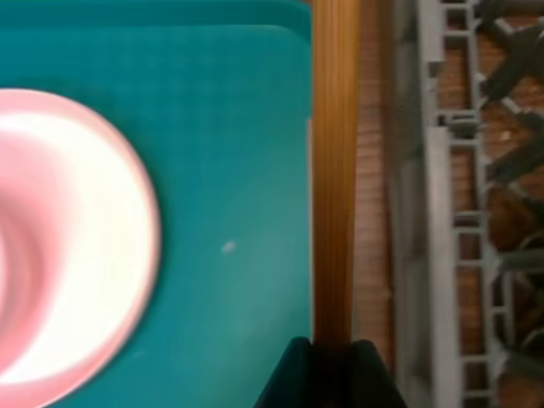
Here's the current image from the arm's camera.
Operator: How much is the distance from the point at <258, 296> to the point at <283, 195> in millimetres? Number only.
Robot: 62
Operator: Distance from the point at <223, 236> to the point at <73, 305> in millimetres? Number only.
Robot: 92
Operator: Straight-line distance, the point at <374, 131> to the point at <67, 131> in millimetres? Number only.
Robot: 184
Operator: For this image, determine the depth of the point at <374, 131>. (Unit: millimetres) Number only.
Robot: 290
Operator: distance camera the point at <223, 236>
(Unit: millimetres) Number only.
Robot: 291
